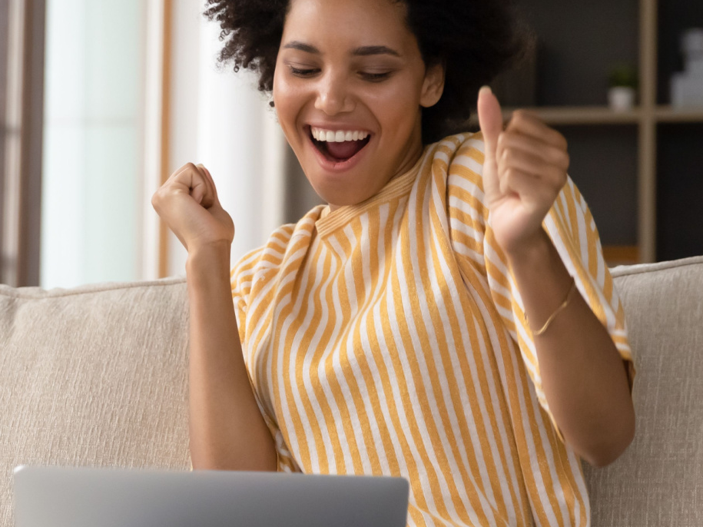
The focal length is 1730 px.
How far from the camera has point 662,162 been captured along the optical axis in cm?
471

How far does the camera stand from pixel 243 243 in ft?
13.2

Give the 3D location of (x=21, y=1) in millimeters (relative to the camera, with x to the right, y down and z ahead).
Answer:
(-683, -543, 3539)

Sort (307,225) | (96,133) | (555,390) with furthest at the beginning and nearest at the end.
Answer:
(96,133) > (307,225) > (555,390)

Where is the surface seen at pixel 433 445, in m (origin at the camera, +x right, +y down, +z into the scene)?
(0.07, 0.16, 1.51)

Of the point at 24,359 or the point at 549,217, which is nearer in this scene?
the point at 549,217

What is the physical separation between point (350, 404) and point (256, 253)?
0.89 ft

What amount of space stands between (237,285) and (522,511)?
1.29 feet

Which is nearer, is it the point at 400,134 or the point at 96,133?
the point at 400,134

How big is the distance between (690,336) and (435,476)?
356 mm

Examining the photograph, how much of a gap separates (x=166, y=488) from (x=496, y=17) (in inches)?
28.6

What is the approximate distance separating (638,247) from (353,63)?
9.75ft

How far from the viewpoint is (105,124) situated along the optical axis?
386 cm

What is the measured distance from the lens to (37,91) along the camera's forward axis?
3.56m

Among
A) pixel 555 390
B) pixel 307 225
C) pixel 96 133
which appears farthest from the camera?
pixel 96 133

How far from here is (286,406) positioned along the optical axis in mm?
1612

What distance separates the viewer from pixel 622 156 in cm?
477

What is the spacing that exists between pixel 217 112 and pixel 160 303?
7.12 feet

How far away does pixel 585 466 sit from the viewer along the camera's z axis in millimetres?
1664

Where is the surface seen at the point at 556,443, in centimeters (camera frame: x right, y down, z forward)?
(18, 16, 155)

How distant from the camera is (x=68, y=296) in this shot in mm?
1864

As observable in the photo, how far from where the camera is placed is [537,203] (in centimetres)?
140
